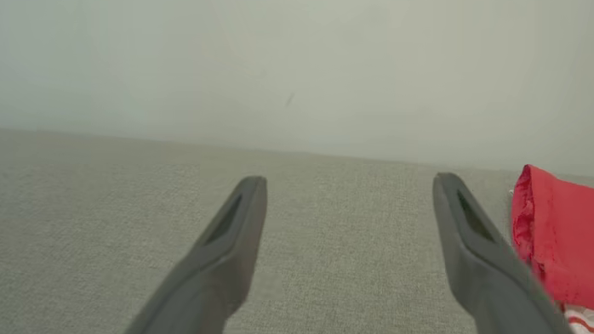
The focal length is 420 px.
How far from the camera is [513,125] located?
0.505m

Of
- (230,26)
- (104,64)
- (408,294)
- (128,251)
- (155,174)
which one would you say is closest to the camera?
(408,294)

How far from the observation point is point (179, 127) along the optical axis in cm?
63.5

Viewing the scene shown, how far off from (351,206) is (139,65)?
1.334 ft

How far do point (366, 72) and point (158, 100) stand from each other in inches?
11.74

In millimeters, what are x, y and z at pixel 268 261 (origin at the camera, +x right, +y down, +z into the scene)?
(-18, 63, 284)

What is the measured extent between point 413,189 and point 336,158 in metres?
0.097

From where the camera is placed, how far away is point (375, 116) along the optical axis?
550mm

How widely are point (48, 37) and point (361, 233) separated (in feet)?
1.792

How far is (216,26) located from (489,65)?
347 mm

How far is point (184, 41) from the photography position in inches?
22.50

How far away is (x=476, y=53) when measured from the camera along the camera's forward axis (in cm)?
47.9

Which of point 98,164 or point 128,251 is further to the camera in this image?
point 98,164

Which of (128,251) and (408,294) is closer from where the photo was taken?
(408,294)

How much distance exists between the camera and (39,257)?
30.1cm

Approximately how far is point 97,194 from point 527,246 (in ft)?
1.107

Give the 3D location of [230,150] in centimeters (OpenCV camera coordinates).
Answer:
(-6.7, -1.7, 44.7)

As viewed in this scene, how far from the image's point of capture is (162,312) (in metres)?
0.072

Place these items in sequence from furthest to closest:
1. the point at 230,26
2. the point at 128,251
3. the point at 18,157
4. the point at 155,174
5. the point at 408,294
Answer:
the point at 230,26 > the point at 18,157 > the point at 155,174 > the point at 128,251 > the point at 408,294

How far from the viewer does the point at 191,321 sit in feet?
0.237

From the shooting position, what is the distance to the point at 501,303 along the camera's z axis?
2.71 inches

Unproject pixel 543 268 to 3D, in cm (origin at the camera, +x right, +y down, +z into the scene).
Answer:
(14.6, 6.0, 22.6)

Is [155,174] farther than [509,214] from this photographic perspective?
Yes
